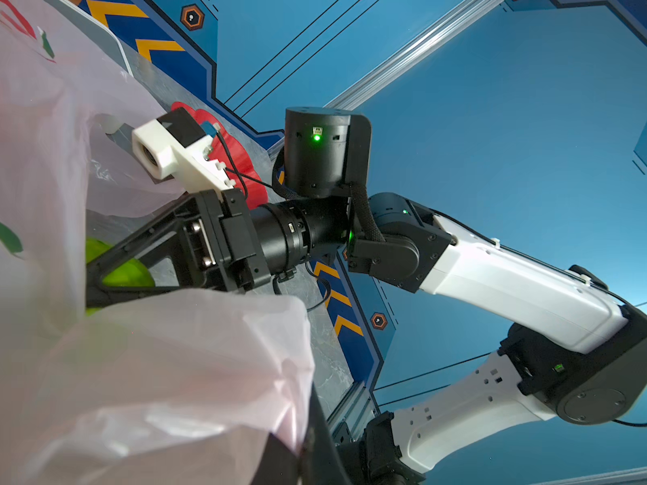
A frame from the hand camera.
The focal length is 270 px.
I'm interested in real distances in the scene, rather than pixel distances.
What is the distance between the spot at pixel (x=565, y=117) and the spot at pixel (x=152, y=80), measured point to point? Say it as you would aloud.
eight hundred ninety-eight millimetres
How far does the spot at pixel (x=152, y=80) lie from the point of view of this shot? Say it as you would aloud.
four hundred eighty millimetres
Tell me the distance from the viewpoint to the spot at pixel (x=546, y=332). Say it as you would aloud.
two hundred seventy-one millimetres
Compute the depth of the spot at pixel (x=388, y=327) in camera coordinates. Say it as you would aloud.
seven hundred seventy-nine millimetres
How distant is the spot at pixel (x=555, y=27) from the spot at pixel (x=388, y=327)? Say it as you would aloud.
eight hundred two millimetres
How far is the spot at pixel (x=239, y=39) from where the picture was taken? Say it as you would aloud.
five hundred seventy-eight millimetres
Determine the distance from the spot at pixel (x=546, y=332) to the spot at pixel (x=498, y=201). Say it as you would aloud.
five hundred twenty-three millimetres
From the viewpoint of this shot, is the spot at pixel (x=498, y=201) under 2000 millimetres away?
yes
